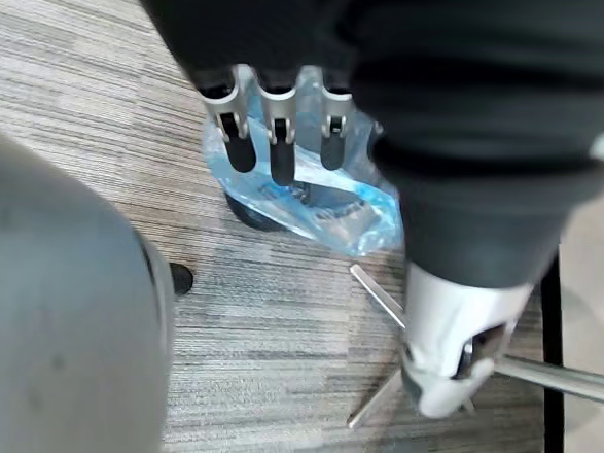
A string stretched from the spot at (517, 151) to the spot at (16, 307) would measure 12.2 cm.
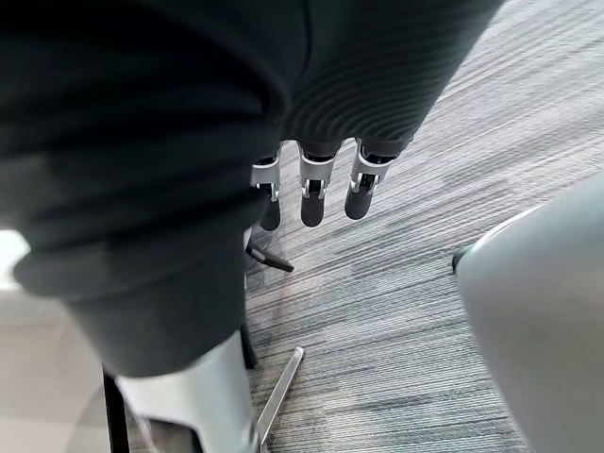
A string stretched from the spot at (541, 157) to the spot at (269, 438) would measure 78.8 cm.
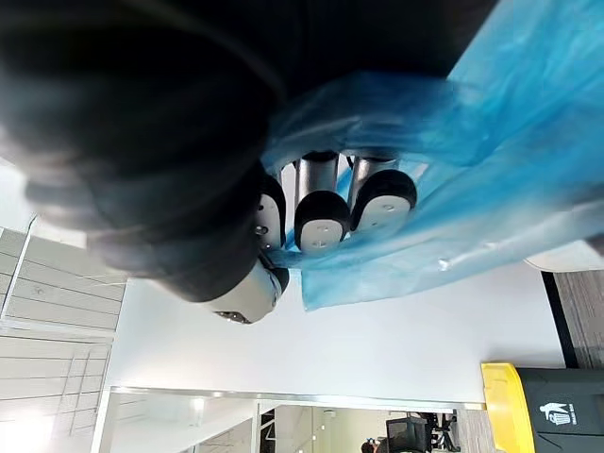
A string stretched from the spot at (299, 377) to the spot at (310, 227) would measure 162.1 cm.
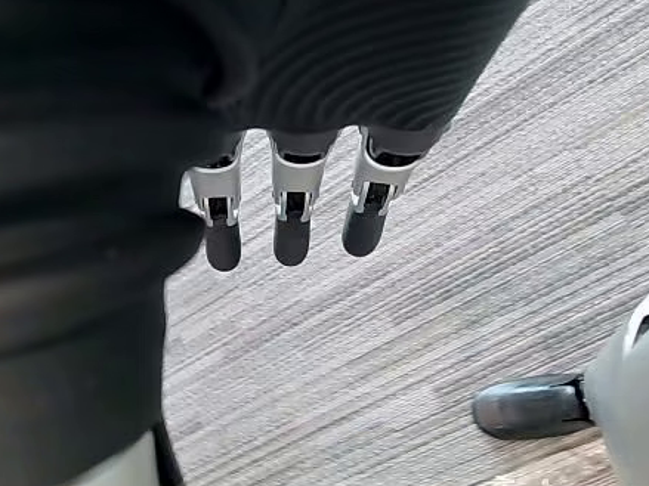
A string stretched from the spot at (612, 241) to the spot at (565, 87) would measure 20.5 cm.
